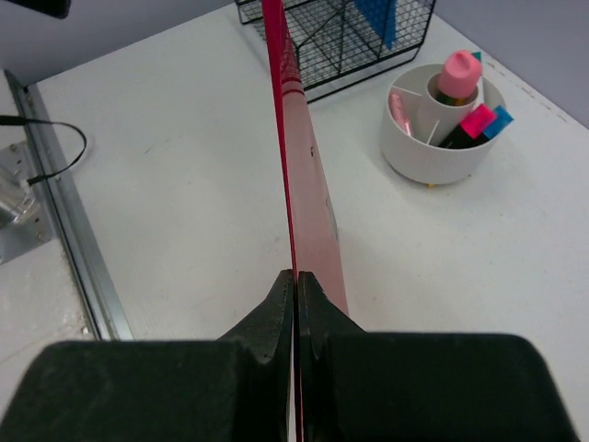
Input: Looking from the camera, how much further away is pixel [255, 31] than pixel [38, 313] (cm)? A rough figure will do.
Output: I'd say 24 cm.
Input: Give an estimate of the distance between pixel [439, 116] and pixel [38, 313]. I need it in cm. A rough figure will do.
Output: Just about 54 cm.
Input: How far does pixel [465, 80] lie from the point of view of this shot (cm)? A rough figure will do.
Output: Roughly 39 cm from the viewpoint.
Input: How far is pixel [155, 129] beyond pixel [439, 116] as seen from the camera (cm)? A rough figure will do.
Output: The gap is 14 cm.
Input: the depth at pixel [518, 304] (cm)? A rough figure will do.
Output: I'd say 42 cm.
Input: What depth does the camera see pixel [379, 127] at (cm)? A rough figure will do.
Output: Its depth is about 56 cm.
